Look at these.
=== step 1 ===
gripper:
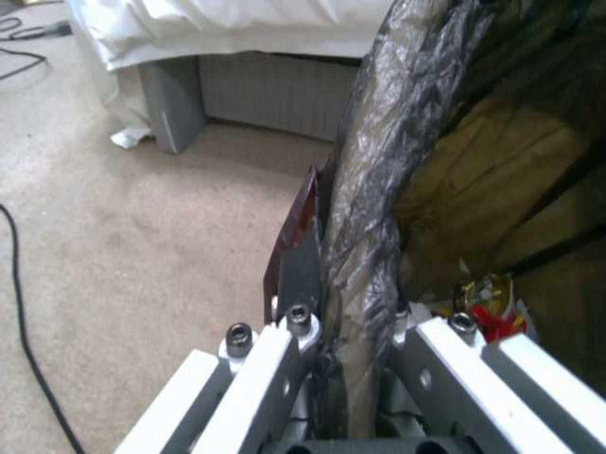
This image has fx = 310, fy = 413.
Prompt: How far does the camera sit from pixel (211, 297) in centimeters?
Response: 49.0 centimeters

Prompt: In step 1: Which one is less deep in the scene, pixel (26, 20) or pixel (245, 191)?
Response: pixel (245, 191)

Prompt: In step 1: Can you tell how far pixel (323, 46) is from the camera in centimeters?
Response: 49.4 centimeters

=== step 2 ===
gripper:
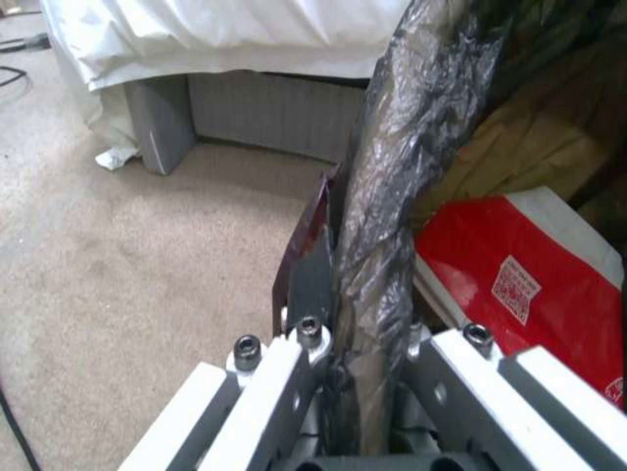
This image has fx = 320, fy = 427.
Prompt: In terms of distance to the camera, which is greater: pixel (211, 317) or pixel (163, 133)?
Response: pixel (163, 133)

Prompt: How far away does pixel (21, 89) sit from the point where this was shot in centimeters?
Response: 93.6 centimeters

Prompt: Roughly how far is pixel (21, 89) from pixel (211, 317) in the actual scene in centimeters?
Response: 93.5 centimeters

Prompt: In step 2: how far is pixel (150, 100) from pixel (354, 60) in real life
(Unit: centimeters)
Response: 41.5 centimeters

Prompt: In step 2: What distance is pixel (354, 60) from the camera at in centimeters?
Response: 46.7 centimeters

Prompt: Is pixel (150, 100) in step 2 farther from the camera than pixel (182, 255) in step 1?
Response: yes

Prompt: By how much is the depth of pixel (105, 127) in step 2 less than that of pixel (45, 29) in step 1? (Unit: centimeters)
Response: 51.7 centimeters

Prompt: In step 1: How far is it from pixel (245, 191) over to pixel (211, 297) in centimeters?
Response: 21.0 centimeters

